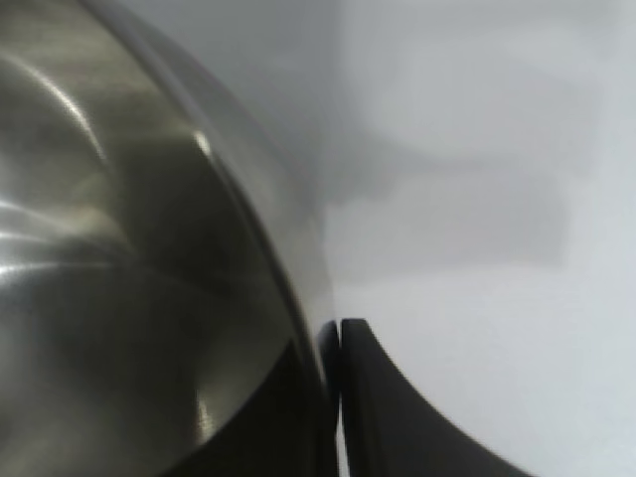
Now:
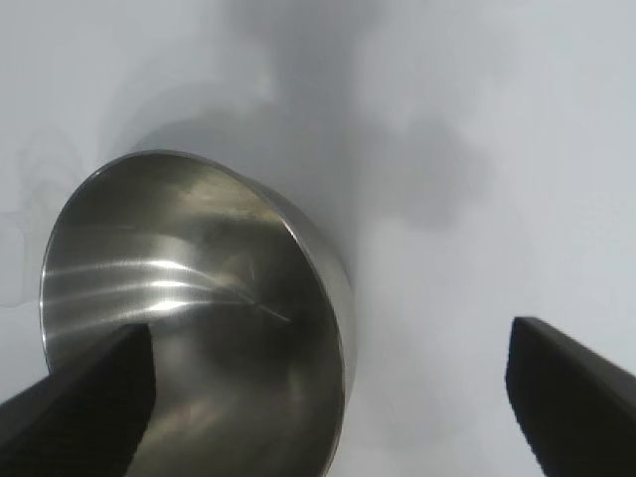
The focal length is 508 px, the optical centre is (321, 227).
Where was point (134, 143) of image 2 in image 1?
out of view
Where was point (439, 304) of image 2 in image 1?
[344, 285]
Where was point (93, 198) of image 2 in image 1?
out of view
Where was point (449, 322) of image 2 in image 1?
[358, 311]
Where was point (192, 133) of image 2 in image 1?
out of view
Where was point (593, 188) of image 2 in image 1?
[587, 105]
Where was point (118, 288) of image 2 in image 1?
out of view
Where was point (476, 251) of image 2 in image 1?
[400, 206]
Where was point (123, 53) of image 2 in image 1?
out of view
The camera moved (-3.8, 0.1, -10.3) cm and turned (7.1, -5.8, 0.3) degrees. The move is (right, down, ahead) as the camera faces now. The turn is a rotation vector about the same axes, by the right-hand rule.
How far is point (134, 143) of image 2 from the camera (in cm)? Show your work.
Match in image 1: out of view, so can't triangulate
Depth ≈ 36.7 cm
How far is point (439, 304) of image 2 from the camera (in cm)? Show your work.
Match in image 1: (344, 285)
Lens distortion: small
Corrected for the turn = (344, 285) rotated by (-7.1, 5.8, -0.3) degrees = (398, 351)
Shift in y = 351 − 304 = 47 px
Pixels from centre = 351 − 227 = 124 px
Depth = (focal length × move down − pixels from centre × move ahead) ÷ shift = (508 × 0.1 − 124 × (-10.3)) ÷ 47 = (50.8 − (-1277.2)) ÷ 47 = 1328 ÷ 47 = 28.3 cm
